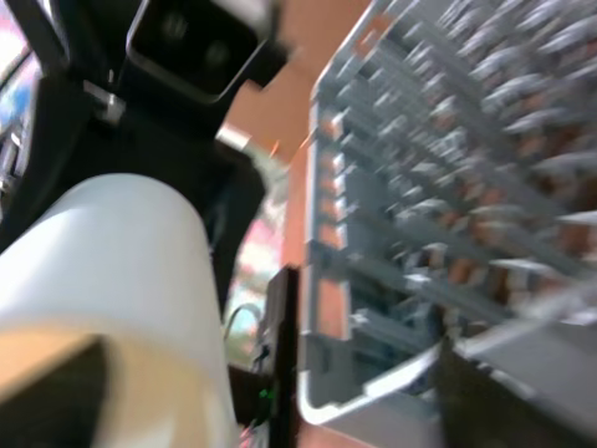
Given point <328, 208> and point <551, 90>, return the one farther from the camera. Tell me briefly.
The farther one is point <328, 208>.
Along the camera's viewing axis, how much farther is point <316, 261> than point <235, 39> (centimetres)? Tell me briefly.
About 22.1 cm further away.
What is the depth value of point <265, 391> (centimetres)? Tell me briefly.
Roughly 49.1 cm.
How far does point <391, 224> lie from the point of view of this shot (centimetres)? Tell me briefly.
It's about 37.0 cm away.
